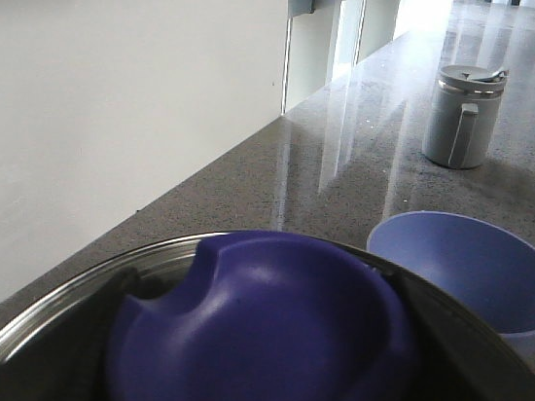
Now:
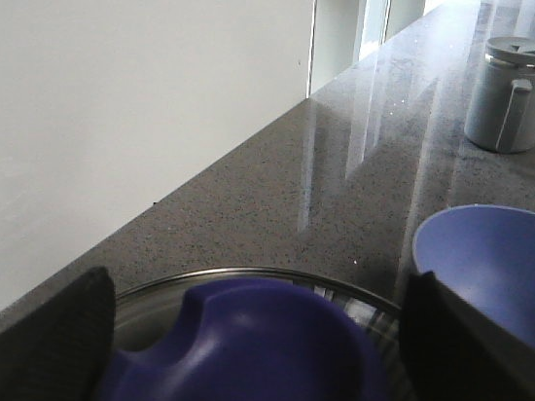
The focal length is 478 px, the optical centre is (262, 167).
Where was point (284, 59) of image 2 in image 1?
[259, 81]
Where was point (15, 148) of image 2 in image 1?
[16, 157]
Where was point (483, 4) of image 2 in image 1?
[448, 32]
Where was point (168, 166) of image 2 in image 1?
[151, 177]
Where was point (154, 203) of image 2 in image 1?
[137, 211]
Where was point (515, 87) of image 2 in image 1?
[463, 110]
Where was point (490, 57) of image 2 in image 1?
[443, 84]
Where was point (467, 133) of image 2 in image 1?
[424, 151]
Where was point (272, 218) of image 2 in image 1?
[246, 225]
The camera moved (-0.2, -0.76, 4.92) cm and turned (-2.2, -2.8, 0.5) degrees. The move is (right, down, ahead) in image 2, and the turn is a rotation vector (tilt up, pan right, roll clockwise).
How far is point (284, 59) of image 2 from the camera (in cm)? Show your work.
In image 1: (259, 81)
Lens distortion: small
With the camera's turn undone = (259, 81) rotated by (2.2, 2.8, -0.5) degrees = (282, 62)
Disparity in y = 62 - 59 = 3 px, too small to triangulate
Depth by eye ≈ 65.3 cm
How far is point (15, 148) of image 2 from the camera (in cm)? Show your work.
In image 1: (16, 157)
Lens distortion: small
With the camera's turn undone = (16, 157) rotated by (2.2, 2.8, -0.5) degrees = (44, 141)
Disparity in x = 44 - 15 = 29 px
Pixels from centre = 44 - 262 = -218 px
Depth = (focal length * move right - pixels from centre * move ahead) / disparity = (478 * (-0.2) - (-218) * 4.92) / 29 = (-95.6 - (-1072.56)) / 29 = 976.96 / 29 = 33.7 cm
